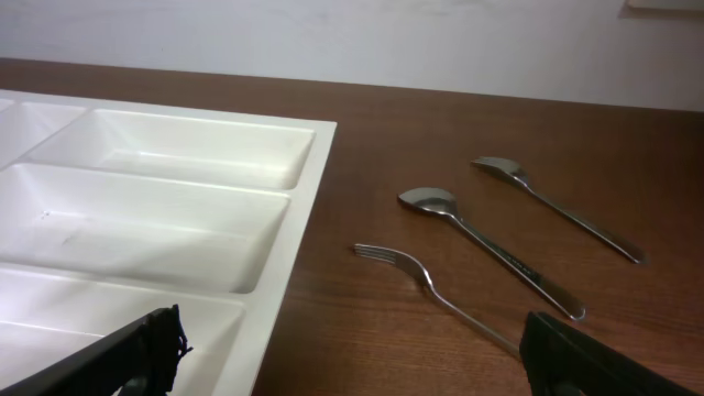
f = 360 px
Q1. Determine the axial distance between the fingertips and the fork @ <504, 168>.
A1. Roughly 30.6 centimeters.

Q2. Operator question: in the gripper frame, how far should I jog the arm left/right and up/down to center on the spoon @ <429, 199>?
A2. 7.8 centimeters to the right and 7.9 centimeters down.

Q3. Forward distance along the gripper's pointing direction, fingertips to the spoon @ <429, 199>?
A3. Roughly 25.1 centimeters.

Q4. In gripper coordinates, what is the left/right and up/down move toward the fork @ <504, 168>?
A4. 17.2 centimeters to the right and 6.6 centimeters down.

